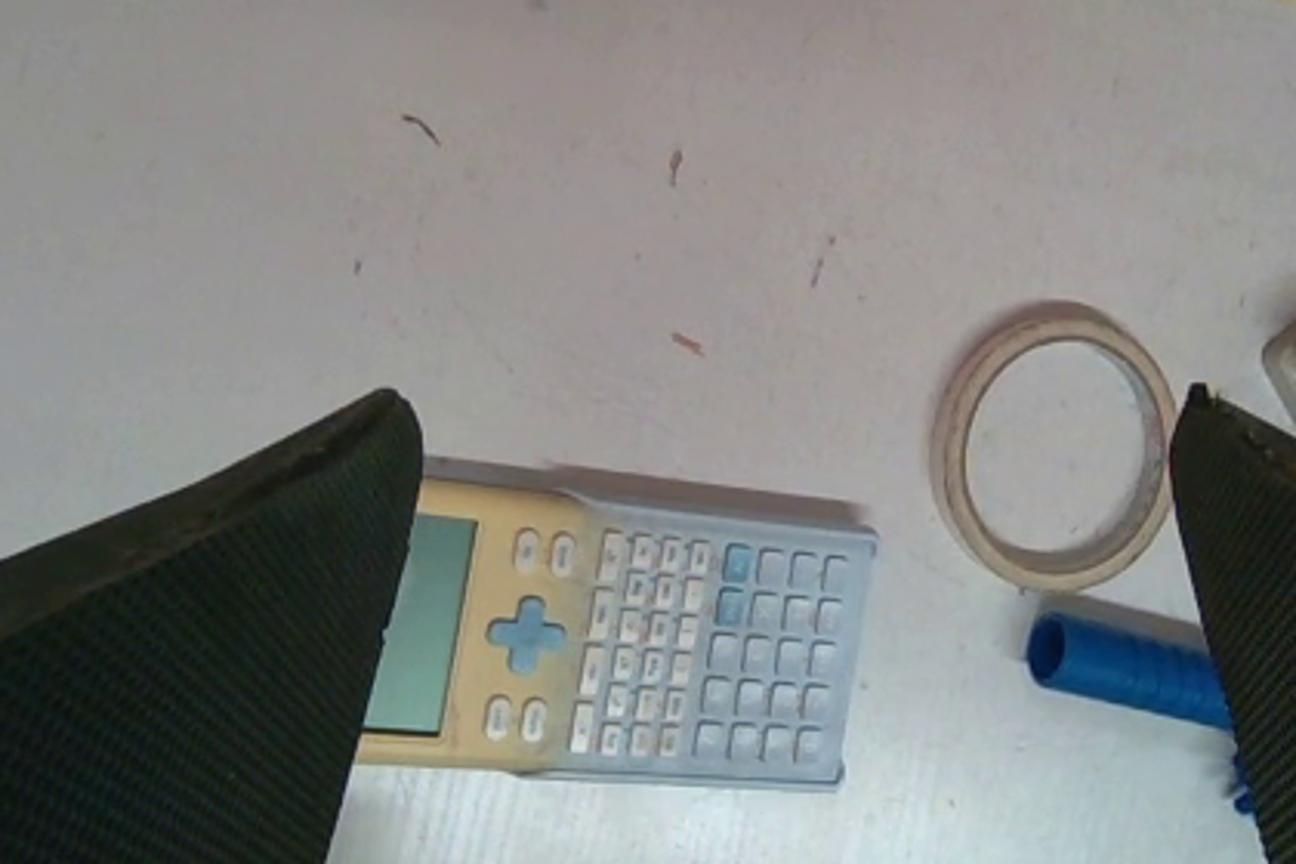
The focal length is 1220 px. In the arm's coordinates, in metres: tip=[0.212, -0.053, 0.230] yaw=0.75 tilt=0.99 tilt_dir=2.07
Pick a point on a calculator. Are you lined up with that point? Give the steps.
Calculator: at (664, 637)
Where the gripper would land if lowered straight down: (529, 378)
Offset right in the image ~ 0.037 m
Offset up in the image ~ -0.074 m
Image right, in the arm's axes = (cos(yaw), sin(yaw)) = (cos(0.75), sin(0.75)) = (0.732, 0.682)
Image up, in the arm's axes = (-sin(yaw), cos(yaw)) = (-0.682, 0.732)
Move = offset right * image right + offset up * image up = 0.037 * (0.732, 0.682) + (-0.074) * (-0.682, 0.732) = (0.078, -0.029) m
Target = tip + move = (0.212, -0.053) + (0.078, -0.029) = (0.290, -0.082) m
Distance to move = sqrt(0.078**2 + (-0.029)**2) = 0.083 m
Lined up (within 0.02 m)? 0.083 >= 0.02, so no
